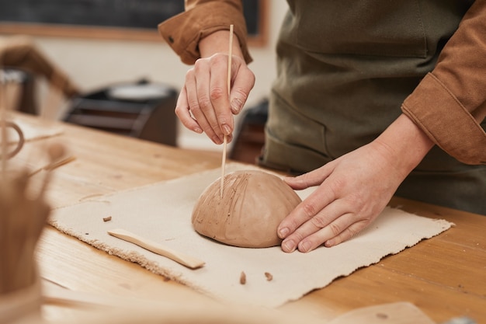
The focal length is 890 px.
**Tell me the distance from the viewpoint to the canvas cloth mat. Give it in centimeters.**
103.4cm

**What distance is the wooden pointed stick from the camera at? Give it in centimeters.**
115.0cm

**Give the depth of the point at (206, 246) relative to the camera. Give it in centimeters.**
107.4cm

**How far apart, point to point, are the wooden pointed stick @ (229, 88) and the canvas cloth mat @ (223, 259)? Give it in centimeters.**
23.8cm

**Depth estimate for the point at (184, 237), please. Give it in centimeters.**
110.0cm

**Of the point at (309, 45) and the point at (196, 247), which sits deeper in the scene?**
The point at (309, 45)

